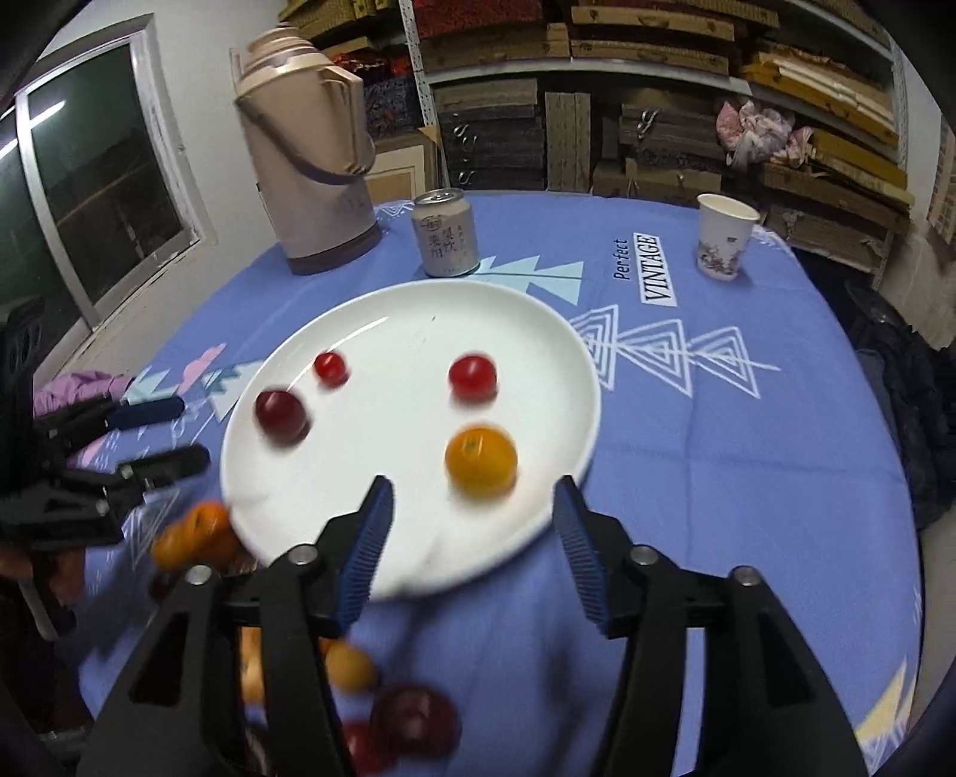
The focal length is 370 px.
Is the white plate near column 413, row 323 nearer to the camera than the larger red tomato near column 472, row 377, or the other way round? The larger red tomato.
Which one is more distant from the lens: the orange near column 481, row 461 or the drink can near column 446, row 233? The drink can.
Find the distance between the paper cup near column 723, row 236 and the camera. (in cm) Around 29.1 centimeters.
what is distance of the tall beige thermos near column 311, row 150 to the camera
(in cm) Around 35.7 centimeters.
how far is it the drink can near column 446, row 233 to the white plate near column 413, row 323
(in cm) Around 11.0 centimeters.
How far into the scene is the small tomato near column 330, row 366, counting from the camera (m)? Around 0.265 meters.
